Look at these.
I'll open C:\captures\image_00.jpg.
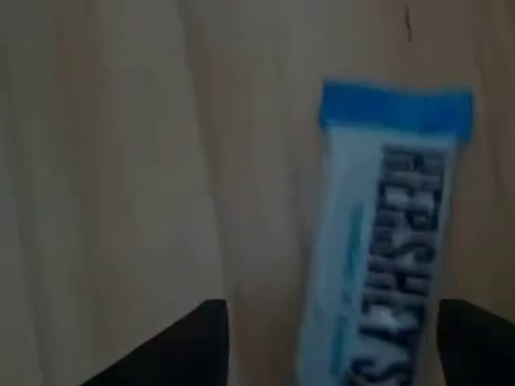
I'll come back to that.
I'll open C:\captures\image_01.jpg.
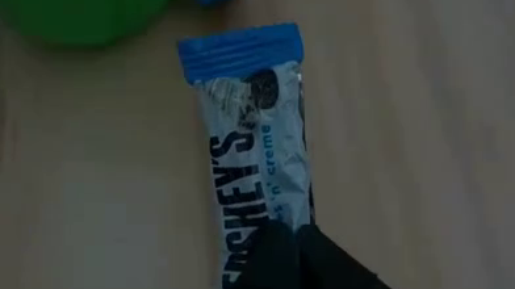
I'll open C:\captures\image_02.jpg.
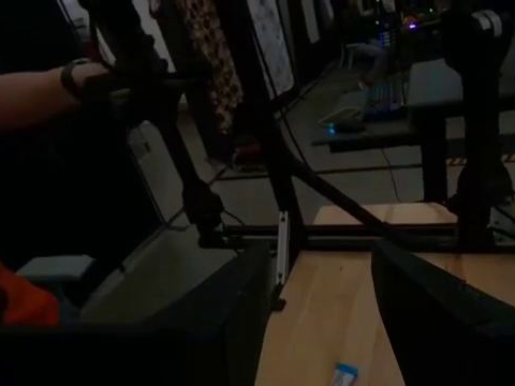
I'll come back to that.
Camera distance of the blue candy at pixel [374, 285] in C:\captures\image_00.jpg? Looks like 0.113 m.
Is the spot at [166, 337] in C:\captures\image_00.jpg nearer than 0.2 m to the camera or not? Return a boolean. True
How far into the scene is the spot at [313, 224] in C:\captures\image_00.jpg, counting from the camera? Somewhere near 0.126 m.
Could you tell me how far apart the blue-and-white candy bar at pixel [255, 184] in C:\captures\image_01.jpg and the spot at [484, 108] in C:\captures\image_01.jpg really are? Around 0.197 m.
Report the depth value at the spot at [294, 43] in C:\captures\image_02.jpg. It's 5.287 m away.
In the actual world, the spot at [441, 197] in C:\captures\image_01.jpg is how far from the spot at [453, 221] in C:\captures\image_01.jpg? That's roughly 0.014 m.
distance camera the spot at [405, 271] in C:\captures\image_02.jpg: Depth: 0.079 m.
